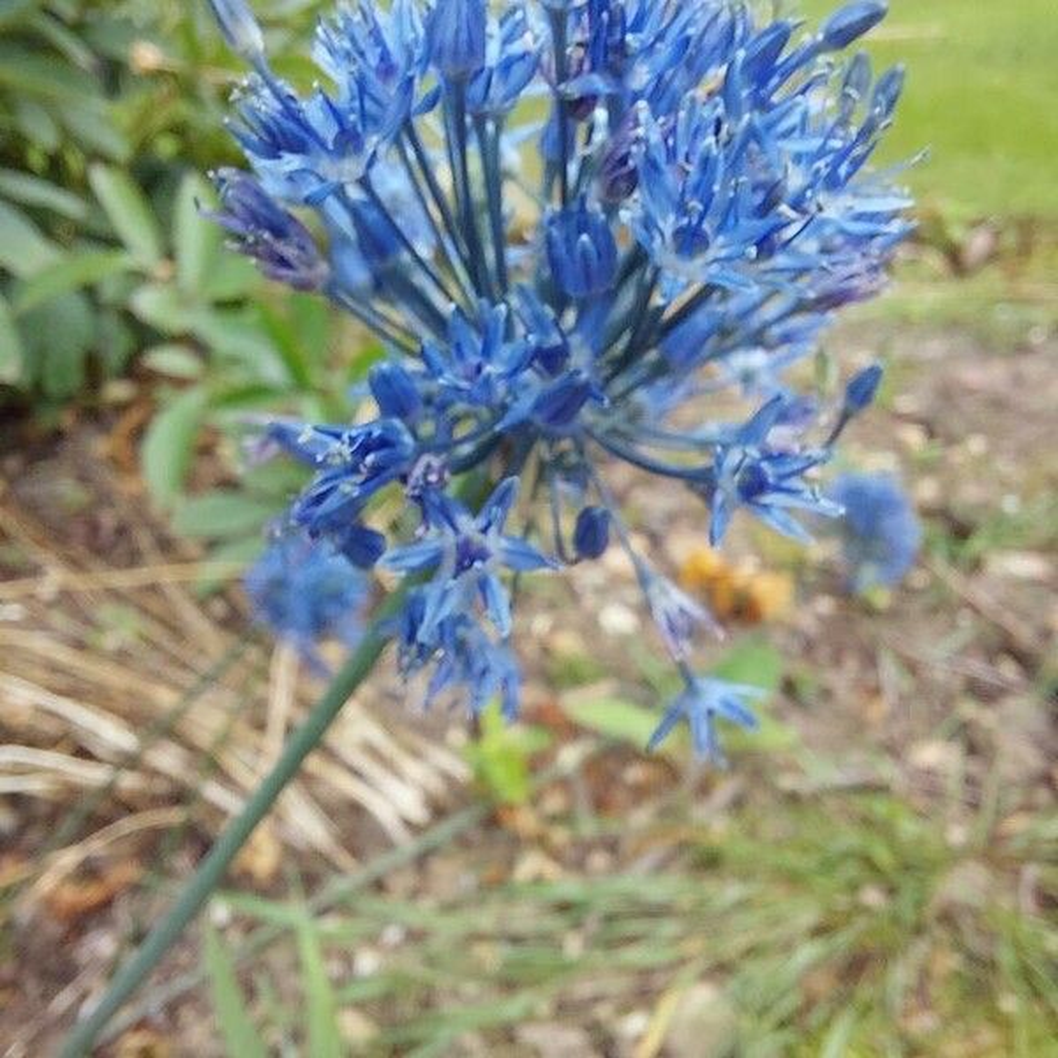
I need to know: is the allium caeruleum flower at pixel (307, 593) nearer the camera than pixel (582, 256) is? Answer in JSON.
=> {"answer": false}
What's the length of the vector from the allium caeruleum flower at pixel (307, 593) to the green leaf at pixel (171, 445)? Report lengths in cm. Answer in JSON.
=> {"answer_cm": 6.8}
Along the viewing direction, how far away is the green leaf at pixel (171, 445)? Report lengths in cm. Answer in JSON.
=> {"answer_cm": 65.7}
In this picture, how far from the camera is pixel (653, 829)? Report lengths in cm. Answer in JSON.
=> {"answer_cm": 65.6}
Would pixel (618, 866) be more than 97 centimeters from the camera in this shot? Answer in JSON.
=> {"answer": false}
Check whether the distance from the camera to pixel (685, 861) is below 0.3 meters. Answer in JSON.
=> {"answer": false}
